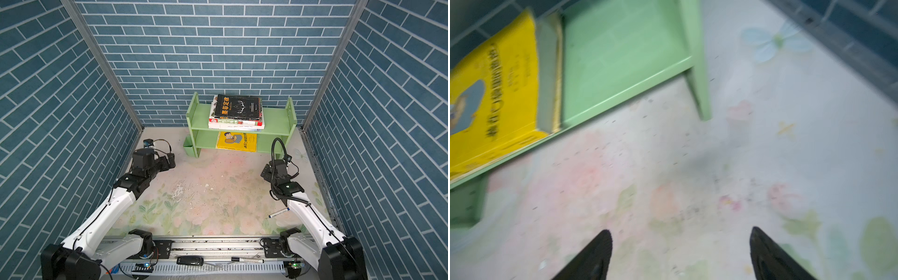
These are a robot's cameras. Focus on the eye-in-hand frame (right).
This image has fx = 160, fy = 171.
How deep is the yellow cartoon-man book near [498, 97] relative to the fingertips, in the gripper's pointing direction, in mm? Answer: 109 millimeters
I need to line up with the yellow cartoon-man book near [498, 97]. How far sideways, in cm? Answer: left by 18.5 centimeters
